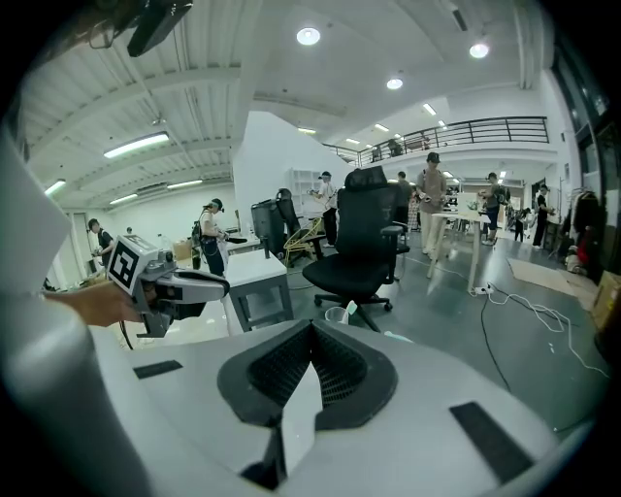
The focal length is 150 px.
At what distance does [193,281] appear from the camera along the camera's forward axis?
180 millimetres

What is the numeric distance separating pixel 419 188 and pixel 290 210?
1961 mm

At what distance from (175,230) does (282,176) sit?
4160 mm

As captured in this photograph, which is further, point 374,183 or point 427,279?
point 427,279

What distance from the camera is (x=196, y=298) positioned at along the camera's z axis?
0.17 metres

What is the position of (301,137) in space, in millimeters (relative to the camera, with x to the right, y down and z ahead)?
(-268, -2958, 3368)

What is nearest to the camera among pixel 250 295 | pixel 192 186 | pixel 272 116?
pixel 250 295

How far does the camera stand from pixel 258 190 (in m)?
2.84

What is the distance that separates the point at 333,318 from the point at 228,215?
17.577 feet

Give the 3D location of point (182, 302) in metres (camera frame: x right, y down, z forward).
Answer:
(-0.183, 0.078, 0.162)

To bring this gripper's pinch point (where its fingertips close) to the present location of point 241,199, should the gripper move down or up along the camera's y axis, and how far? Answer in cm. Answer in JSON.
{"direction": "up", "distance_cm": 99.6}

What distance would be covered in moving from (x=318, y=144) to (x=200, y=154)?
3.19m

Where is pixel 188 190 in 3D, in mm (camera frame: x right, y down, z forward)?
(-4127, -1928, 3897)

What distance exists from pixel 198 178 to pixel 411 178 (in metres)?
7.51

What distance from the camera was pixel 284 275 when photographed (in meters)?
0.99

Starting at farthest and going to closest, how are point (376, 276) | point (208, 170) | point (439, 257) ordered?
point (208, 170) → point (439, 257) → point (376, 276)

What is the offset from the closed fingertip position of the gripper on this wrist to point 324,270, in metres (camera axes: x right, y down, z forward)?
(0.094, 0.095, 0.850)

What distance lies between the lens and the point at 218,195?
4.39 metres

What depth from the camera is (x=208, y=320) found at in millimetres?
1436

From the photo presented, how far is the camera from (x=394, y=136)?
5.03 metres

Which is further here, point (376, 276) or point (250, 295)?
point (250, 295)

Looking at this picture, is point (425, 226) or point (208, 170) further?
point (208, 170)

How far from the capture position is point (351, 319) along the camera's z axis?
1.08 meters

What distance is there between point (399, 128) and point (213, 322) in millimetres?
8337

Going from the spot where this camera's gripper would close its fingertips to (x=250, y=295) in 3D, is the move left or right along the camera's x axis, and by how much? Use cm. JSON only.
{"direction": "left", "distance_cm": 56.5}

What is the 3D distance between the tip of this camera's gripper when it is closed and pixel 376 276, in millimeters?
790

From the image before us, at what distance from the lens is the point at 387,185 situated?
0.95 metres
